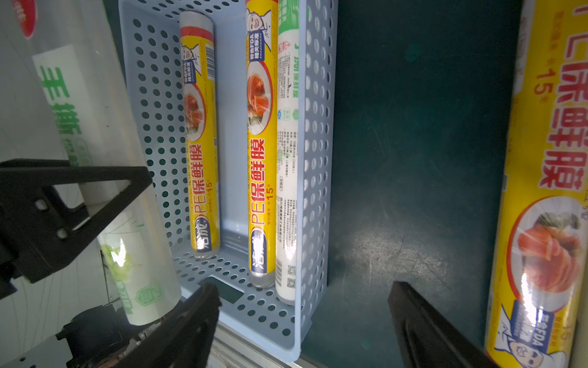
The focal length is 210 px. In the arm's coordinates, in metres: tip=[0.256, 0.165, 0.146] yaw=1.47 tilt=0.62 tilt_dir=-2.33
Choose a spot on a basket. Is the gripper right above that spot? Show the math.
Basket: pixel (274, 325)
Spot straight below the gripper: (369, 221)
Gap right in the picture ≈ -0.075 m
Gap up in the picture ≈ -0.094 m
Picture right, in the arm's axes = (cos(yaw), sin(yaw)) = (cos(1.47), sin(1.47)) = (0.101, 0.995)
Picture up, in the arm's axes = (-sin(yaw), cos(yaw)) = (-0.995, 0.101)
Move = gap right × picture right + gap up × picture up = -0.075 × (0.101, 0.995) + (-0.094) × (-0.995, 0.101) = (0.086, -0.084) m
New position = tip + move = (0.256, 0.165) + (0.086, -0.084) = (0.342, 0.081) m
Length of the move = √(0.086² + (-0.084)²) = 0.120 m
Lined up (within 0.02 m)? 0.120 ≥ 0.02, so no
